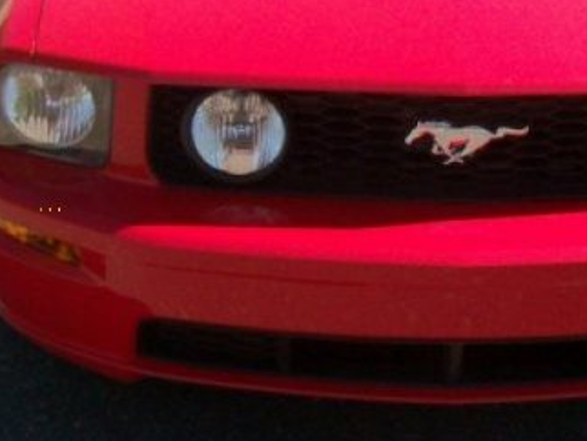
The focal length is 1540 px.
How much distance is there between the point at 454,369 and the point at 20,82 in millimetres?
924

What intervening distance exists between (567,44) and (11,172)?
3.32ft

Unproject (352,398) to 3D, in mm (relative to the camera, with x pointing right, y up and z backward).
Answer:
(101, -300, -2637)

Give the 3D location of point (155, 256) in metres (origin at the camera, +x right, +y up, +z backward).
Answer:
(-0.23, -0.06, -2.58)

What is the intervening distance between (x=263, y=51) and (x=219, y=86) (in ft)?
0.31

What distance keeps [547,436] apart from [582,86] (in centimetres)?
84

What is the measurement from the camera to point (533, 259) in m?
2.51

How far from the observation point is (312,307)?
8.34 ft

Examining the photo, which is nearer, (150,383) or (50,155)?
(50,155)

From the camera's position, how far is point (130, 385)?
332cm

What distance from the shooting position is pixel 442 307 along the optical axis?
8.27 ft

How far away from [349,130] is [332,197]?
12cm

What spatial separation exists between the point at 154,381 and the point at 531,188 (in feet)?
3.53

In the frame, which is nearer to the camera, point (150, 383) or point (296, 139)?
point (296, 139)

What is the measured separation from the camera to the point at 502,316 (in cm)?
254

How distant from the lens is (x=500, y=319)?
2.54 metres

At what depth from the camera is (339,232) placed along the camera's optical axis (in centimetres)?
256

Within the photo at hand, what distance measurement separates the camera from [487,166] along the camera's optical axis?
264cm

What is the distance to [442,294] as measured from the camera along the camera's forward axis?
2.51 metres

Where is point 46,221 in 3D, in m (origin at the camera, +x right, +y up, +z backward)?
(-0.42, 0.00, -2.70)

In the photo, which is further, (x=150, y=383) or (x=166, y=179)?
(x=150, y=383)
